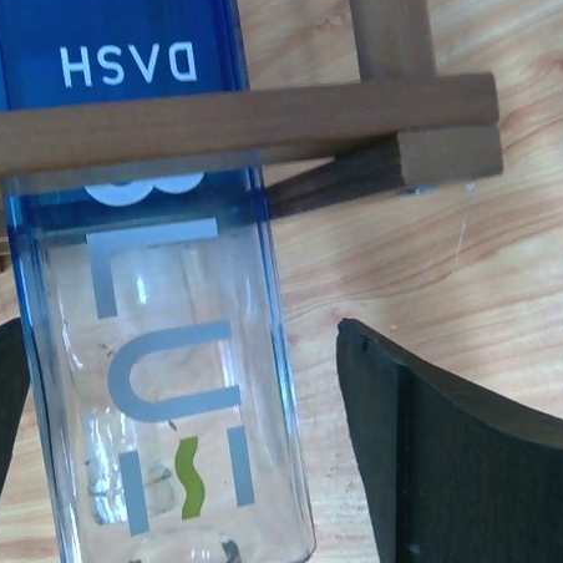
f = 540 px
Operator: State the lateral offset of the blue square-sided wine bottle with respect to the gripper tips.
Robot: 0.3 in to the left.
